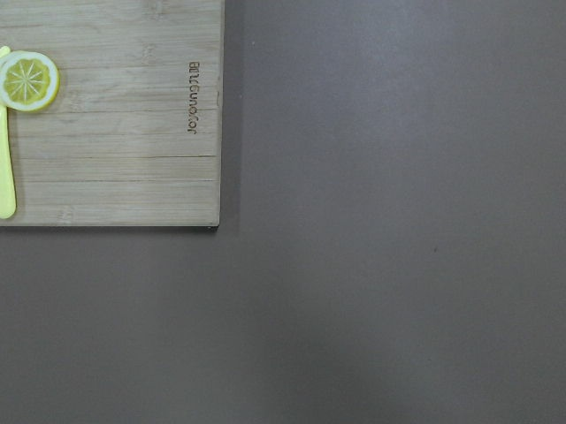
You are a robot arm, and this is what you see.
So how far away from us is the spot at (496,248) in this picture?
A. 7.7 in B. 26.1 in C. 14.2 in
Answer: C. 14.2 in
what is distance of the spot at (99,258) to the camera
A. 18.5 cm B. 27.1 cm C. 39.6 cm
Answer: C. 39.6 cm
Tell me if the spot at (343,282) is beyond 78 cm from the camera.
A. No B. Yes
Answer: A. No
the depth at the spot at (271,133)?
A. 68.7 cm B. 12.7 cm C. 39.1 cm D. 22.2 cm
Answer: C. 39.1 cm
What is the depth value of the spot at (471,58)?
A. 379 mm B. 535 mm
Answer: A. 379 mm
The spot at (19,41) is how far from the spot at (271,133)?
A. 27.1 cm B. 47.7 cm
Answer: A. 27.1 cm
